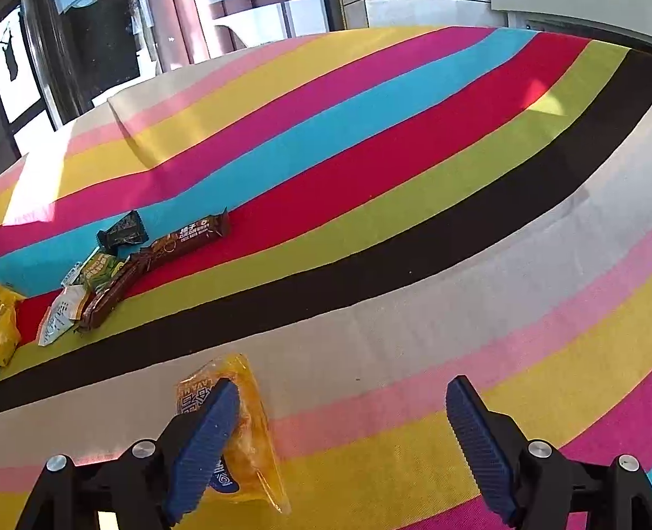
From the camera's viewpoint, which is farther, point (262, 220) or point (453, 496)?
point (262, 220)

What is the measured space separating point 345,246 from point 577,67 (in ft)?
0.879

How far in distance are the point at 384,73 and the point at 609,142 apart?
235 mm

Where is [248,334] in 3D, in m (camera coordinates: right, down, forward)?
(-0.049, 0.042, 0.201)

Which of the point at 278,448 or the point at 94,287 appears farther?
the point at 94,287

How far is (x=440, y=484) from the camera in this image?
4.37 inches

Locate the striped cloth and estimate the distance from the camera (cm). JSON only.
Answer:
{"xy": [452, 240], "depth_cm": 21.6}

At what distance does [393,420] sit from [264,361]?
3.17 inches

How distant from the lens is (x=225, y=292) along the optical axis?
23.7 cm

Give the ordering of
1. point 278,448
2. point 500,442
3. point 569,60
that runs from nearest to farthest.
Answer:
point 500,442, point 278,448, point 569,60

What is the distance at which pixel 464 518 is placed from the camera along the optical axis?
0.096 meters

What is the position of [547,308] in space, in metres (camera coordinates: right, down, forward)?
(0.129, 0.023, 0.162)

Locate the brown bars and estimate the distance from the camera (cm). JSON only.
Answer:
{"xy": [182, 240], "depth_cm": 28.2}

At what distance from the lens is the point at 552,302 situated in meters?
0.163

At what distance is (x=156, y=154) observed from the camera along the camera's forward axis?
327 mm

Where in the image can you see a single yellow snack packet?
(256, 441)

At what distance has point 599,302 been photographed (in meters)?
0.149

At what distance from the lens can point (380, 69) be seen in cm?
31.5

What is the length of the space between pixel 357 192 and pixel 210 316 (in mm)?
153

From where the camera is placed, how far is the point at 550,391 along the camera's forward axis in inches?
5.06
